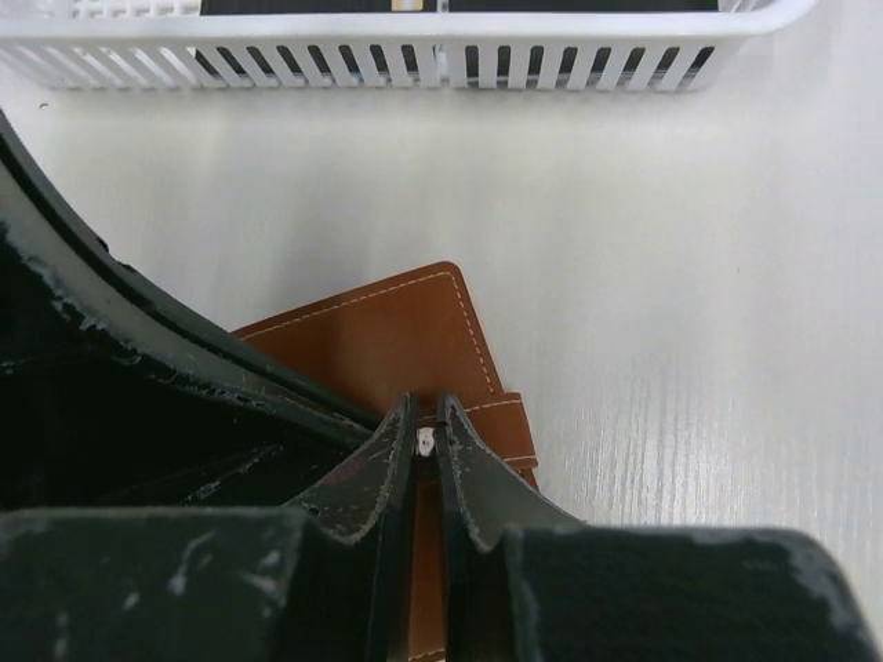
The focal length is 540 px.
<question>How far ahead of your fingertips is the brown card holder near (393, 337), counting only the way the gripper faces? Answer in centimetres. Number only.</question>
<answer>2.5</answer>
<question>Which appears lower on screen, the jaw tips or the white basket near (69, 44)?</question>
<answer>The jaw tips</answer>
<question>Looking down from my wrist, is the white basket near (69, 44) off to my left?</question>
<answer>Yes</answer>
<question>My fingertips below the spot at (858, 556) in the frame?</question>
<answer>No</answer>
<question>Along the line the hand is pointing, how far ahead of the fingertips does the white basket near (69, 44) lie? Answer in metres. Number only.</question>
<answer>0.090</answer>
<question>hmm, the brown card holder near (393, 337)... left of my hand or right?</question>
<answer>left</answer>
